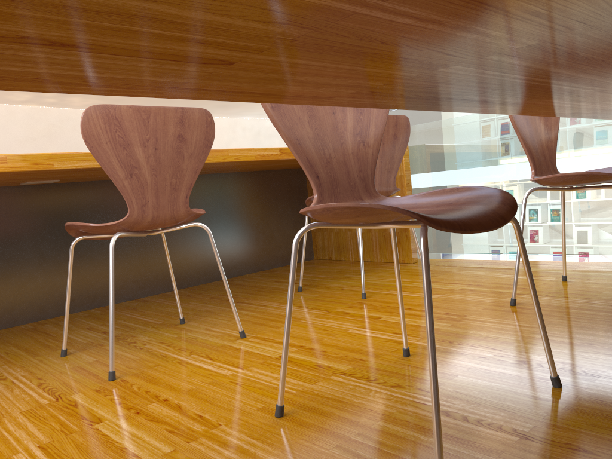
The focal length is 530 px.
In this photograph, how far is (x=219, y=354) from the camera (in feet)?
4.81

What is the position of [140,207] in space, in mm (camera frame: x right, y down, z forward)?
(-446, -59, 1430)

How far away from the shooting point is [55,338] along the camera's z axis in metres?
1.84

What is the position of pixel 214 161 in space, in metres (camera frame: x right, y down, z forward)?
(-0.33, -0.25, 1.90)

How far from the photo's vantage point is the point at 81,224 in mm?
1411

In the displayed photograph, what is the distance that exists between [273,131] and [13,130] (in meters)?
6.18

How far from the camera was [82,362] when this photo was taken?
4.99 feet

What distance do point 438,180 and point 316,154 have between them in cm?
176

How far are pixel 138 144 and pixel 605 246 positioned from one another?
1900 mm

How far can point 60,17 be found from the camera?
34 cm

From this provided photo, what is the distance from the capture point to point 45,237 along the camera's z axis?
2.19 meters

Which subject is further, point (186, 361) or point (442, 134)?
point (442, 134)

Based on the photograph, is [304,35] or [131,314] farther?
[131,314]

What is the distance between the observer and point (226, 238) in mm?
2800

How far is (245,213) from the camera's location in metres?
2.89

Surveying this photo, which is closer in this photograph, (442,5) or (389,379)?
(442,5)

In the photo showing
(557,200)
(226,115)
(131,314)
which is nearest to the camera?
(131,314)

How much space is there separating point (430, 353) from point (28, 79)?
61 cm

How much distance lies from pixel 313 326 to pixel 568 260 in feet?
20.6

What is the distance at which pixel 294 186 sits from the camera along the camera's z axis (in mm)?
3132

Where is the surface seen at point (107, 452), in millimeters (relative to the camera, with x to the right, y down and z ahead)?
(-353, 397, 945)

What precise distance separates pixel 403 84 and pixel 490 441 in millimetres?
577

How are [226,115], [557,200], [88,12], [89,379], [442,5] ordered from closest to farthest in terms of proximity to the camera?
[88,12], [442,5], [89,379], [557,200], [226,115]
